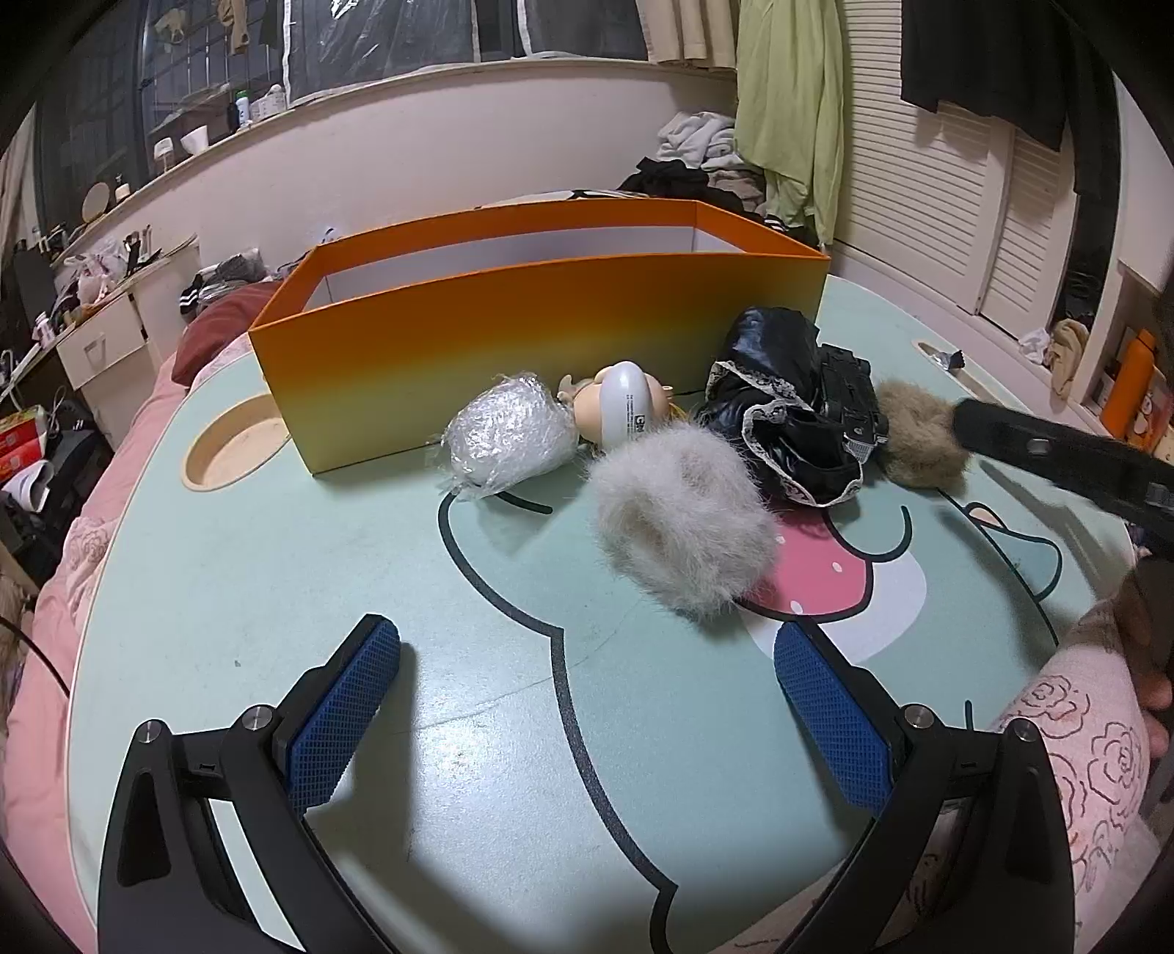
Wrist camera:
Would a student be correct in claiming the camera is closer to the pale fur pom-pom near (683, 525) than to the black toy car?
Yes
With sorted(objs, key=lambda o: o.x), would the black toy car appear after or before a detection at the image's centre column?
After
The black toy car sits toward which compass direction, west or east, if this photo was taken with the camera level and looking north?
East
